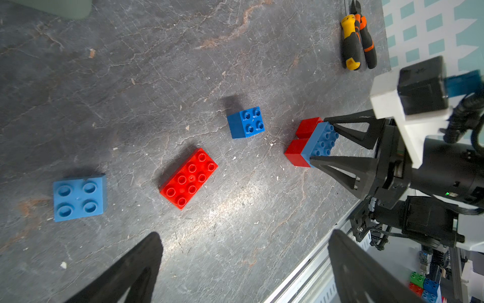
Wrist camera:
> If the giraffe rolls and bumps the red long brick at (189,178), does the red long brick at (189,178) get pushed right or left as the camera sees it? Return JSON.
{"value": "left"}
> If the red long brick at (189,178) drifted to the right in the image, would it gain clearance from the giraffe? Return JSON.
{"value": "no"}
